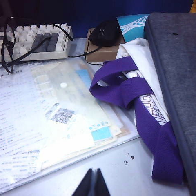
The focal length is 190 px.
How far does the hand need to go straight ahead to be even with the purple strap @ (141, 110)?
14.2 cm from the fingertips.
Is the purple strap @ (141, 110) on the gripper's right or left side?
The answer is right.
